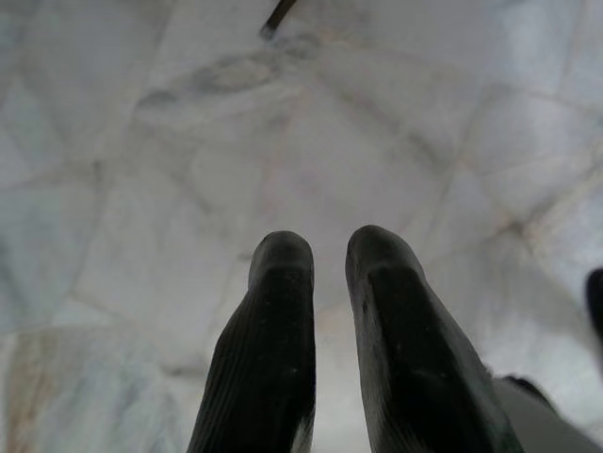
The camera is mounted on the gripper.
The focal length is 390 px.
Query: Is the spot at pixel (287, 123) at less than 300 mm from the camera? (Y/N)
Result: N
Query: Is the spot at pixel (298, 119) at less than 1200 mm from the camera? (Y/N)
Result: Y
Query: Is the spot at pixel (173, 203) at less than 2000 mm from the camera? (Y/N)
Result: Y
Query: Is the spot at pixel (553, 200) at less than 360 mm from the camera? (Y/N)
Result: N
Query: Is the spot at pixel (109, 38) at less than 400 mm from the camera? (Y/N)
Result: N
Query: Is the spot at pixel (81, 114) at less than 2000 mm from the camera? (Y/N)
Result: Y
